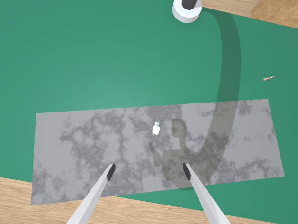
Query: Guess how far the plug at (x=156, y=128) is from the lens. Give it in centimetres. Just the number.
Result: 30.3
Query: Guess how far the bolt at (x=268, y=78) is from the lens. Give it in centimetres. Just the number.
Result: 35.0
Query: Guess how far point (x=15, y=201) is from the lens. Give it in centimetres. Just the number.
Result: 107.6
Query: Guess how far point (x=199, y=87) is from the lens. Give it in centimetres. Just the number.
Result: 33.8
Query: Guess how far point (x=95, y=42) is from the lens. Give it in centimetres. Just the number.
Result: 33.9
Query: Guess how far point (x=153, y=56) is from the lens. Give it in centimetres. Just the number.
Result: 34.3
